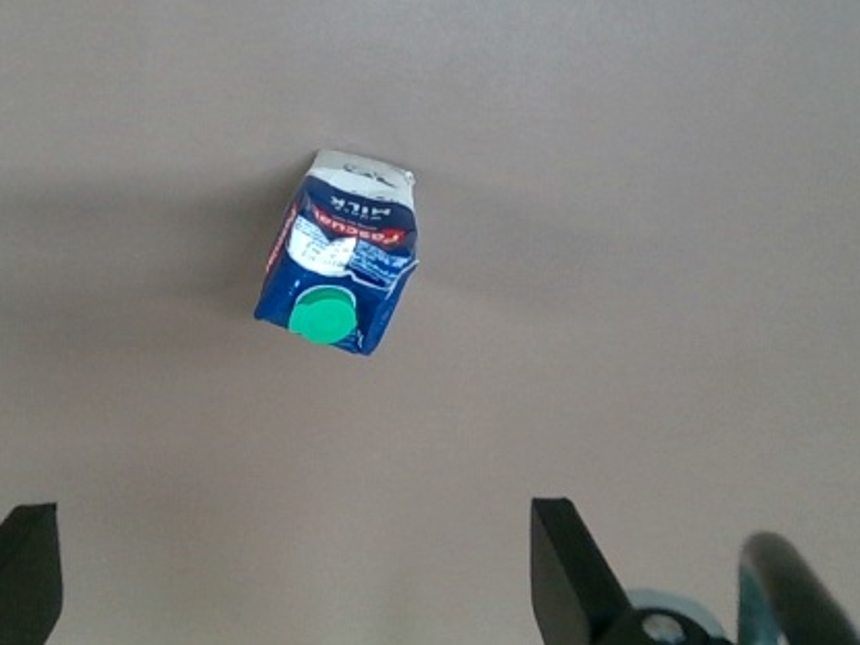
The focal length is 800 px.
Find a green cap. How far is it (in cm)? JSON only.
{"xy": [323, 317], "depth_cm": 41.4}
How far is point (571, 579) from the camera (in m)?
0.120
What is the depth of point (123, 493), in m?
0.644
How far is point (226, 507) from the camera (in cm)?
64.9
